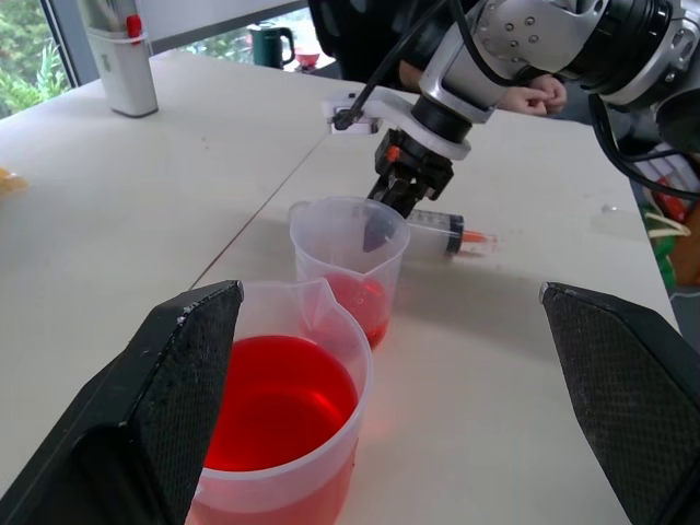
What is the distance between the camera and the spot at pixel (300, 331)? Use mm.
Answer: 223 mm
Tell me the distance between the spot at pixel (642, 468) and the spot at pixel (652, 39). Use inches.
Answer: 10.6 in
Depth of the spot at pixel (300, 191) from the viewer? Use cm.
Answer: 45.3 cm
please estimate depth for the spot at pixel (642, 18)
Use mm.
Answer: 238 mm
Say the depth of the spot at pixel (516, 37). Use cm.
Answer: 25.1 cm
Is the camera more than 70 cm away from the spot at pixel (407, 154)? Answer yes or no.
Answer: no
